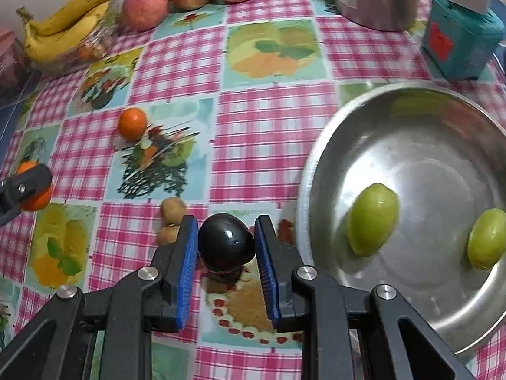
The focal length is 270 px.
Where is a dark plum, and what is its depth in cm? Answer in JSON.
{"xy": [225, 243], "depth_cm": 11.7}
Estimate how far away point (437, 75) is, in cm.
22.2
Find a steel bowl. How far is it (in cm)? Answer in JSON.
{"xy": [441, 117], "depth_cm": 18.7}
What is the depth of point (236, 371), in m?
0.158
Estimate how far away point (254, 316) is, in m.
0.179
